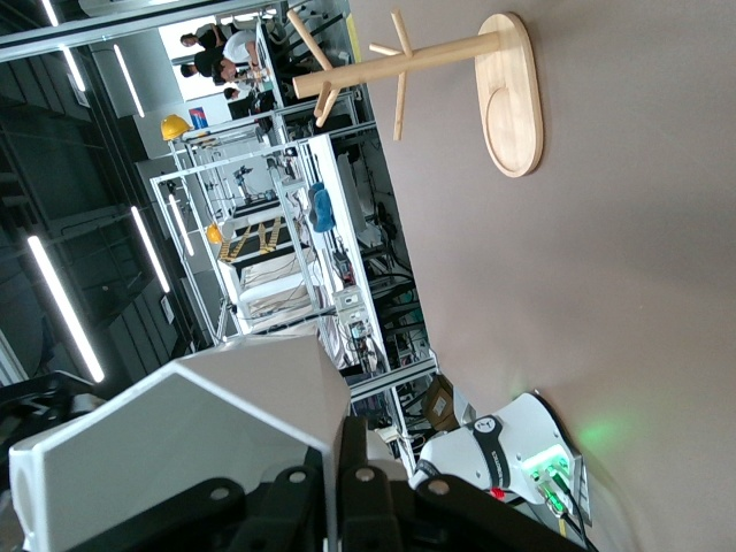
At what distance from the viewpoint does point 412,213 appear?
4.234ft

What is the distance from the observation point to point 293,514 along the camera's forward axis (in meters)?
0.097

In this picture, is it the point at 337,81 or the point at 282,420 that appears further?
the point at 337,81

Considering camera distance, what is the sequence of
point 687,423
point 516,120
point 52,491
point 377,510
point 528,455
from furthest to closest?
point 528,455 > point 516,120 > point 687,423 > point 52,491 > point 377,510

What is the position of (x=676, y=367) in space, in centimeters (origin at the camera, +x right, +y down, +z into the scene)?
(34.6, 10.1, 49.8)

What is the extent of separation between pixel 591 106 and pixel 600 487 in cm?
61.0

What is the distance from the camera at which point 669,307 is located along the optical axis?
0.483 metres

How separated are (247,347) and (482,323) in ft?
2.998

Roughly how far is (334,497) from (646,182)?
47.7 centimetres

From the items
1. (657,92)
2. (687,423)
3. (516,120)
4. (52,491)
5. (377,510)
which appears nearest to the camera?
(377,510)

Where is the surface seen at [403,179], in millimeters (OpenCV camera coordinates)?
(91, -278, 1267)

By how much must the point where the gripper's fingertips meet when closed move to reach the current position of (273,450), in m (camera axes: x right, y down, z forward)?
(-0.028, 0.009, 0.014)

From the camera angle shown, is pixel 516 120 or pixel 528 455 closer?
pixel 516 120

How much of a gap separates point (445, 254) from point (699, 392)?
0.693 meters

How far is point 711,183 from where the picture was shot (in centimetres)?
39.4

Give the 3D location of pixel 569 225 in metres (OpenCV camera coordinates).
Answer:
(0.273, -0.071, 0.608)

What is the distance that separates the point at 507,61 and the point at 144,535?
0.650 m

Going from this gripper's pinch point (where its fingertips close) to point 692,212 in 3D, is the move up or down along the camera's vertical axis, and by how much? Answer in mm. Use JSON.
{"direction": "up", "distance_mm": 122}

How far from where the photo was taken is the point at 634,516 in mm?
668

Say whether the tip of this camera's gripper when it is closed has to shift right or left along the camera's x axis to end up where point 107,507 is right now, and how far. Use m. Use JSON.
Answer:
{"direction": "left", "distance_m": 0.075}

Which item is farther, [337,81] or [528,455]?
[528,455]

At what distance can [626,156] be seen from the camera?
1.566 feet

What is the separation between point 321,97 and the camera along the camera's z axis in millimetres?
565

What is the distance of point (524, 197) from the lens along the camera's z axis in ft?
2.273

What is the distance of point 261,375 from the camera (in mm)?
153

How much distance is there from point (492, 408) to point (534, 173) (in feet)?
2.269

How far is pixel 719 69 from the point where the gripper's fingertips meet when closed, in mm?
421
